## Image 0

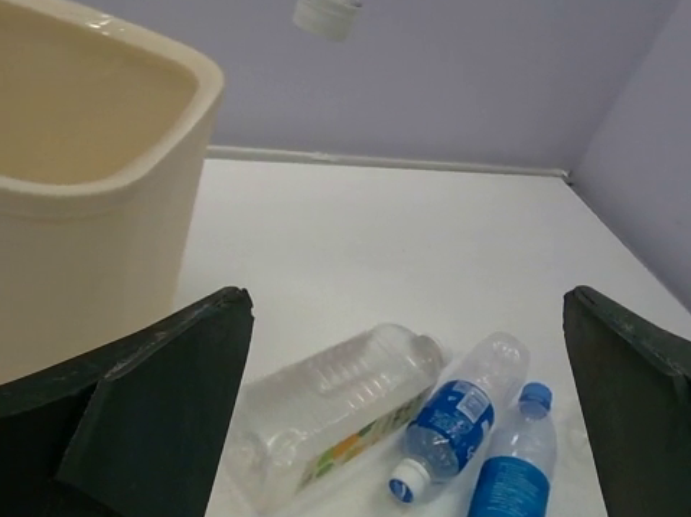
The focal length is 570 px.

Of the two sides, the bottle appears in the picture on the right.
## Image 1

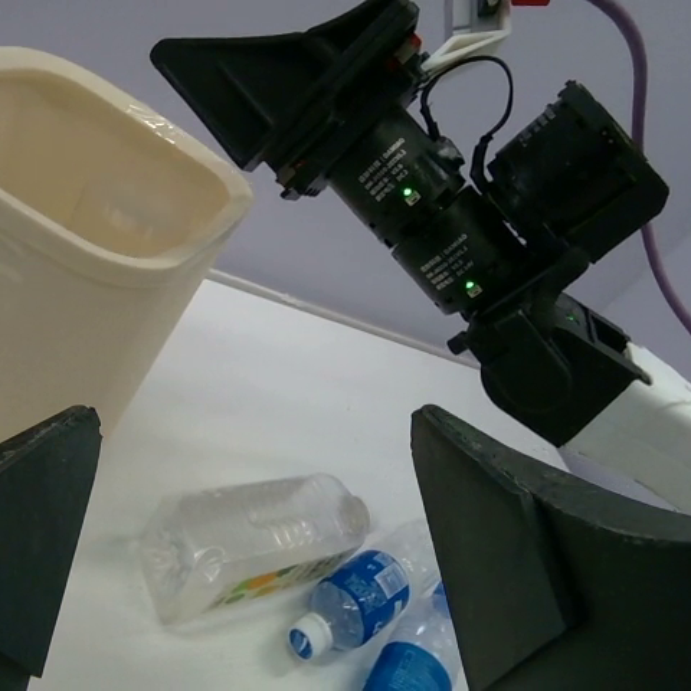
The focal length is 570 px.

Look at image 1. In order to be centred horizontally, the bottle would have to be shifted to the right.
